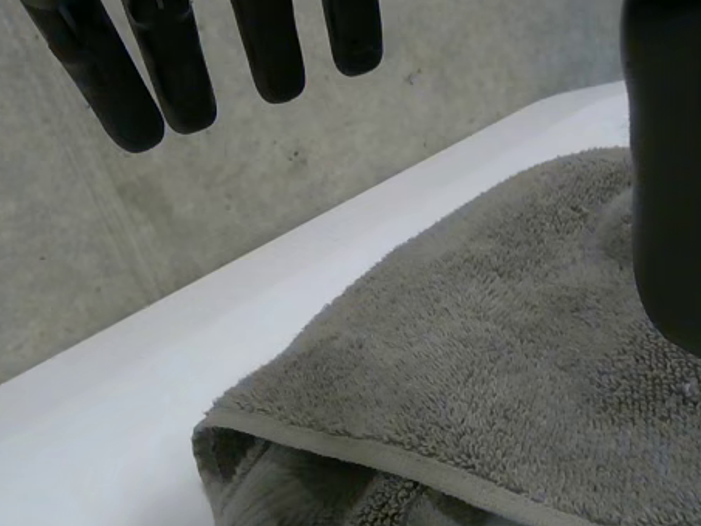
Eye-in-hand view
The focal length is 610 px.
- distance from the surface at (265, 215) to the surface at (123, 186): 15.8 centimetres.
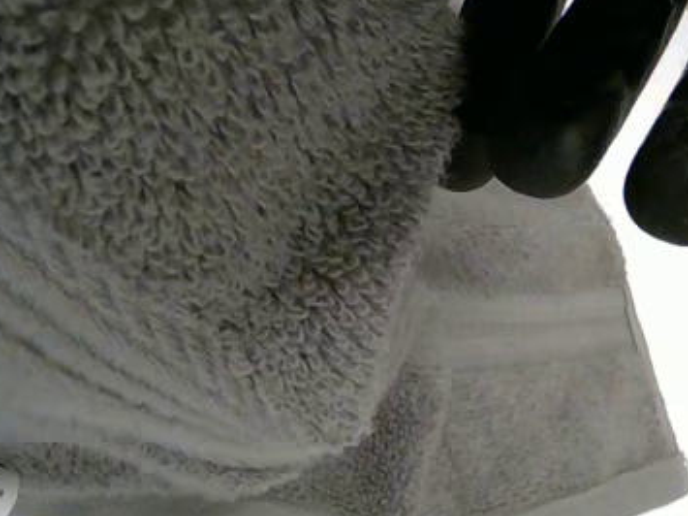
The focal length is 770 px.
- distance from the surface at (156, 503) to the surface at (681, 381): 28.7 centimetres.
